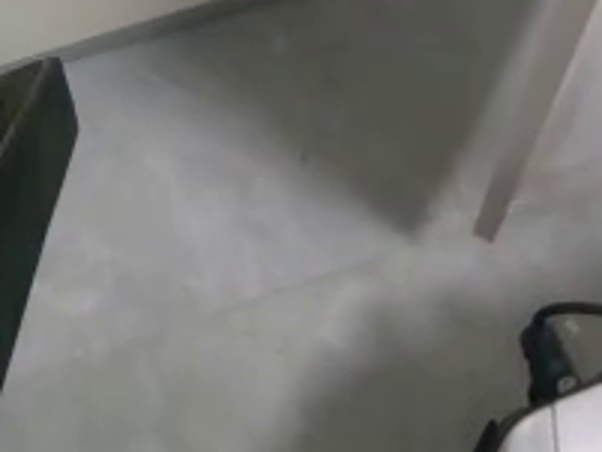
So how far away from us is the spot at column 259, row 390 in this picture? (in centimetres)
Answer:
The spot at column 259, row 390 appears at a camera distance of 80 cm.
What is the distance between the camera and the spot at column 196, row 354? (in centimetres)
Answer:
From where the picture was taken, the spot at column 196, row 354 is about 81 cm away.
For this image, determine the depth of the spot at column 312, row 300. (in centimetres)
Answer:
Measured from the camera, the spot at column 312, row 300 is 82 cm away.
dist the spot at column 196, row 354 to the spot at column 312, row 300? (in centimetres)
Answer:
A string stretched from the spot at column 196, row 354 to the spot at column 312, row 300 would measure 10 cm.
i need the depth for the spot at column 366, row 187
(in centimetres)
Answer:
From the viewpoint of this photo, the spot at column 366, row 187 is 85 cm away.
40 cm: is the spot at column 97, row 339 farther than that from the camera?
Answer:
Yes
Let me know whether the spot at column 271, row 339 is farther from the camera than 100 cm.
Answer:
No
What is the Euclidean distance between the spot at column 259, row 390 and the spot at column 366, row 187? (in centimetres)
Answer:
The real-world distance between the spot at column 259, row 390 and the spot at column 366, row 187 is approximately 19 cm.
